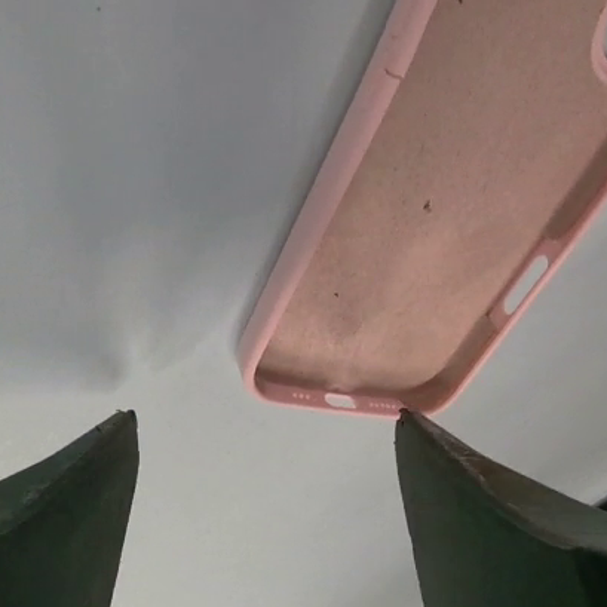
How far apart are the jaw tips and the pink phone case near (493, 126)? 9.2 cm away.
